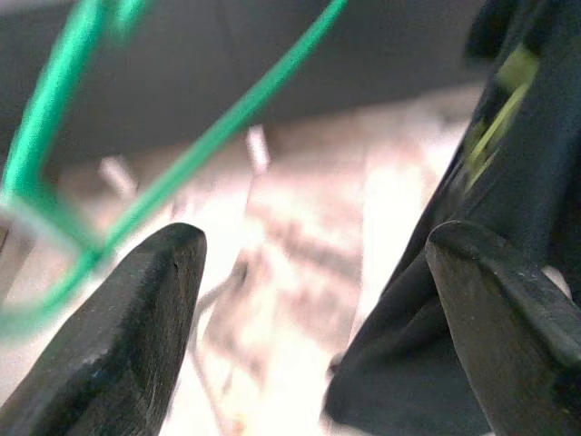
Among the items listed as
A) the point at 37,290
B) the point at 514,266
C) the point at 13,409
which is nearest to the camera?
the point at 13,409

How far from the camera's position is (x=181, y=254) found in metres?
0.078

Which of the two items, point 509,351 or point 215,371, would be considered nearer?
point 509,351

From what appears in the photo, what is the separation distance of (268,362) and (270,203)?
1.248 feet

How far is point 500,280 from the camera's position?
68 millimetres

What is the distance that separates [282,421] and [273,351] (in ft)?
0.408

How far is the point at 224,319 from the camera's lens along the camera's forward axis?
0.759 metres

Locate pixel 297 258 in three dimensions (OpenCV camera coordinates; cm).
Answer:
(0.6, 9.7, 82.4)

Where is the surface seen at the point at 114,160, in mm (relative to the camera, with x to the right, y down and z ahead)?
(-453, -138, 917)

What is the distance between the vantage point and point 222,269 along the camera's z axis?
0.825m

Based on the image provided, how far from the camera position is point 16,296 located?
83.5cm

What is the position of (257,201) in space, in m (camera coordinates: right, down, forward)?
(-0.094, -0.036, 0.923)

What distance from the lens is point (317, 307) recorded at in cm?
75.7

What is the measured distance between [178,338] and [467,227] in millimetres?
74

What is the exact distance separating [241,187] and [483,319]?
0.900m

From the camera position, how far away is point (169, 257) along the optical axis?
7.3 centimetres

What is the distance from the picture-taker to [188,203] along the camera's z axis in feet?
3.073

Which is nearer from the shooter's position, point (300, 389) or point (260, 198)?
point (300, 389)

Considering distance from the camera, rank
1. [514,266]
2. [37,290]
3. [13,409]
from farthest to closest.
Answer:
[37,290] > [514,266] > [13,409]

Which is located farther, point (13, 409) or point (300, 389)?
point (300, 389)

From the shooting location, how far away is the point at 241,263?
2.713 feet

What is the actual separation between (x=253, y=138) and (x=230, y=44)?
327mm

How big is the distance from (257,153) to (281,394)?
0.589m
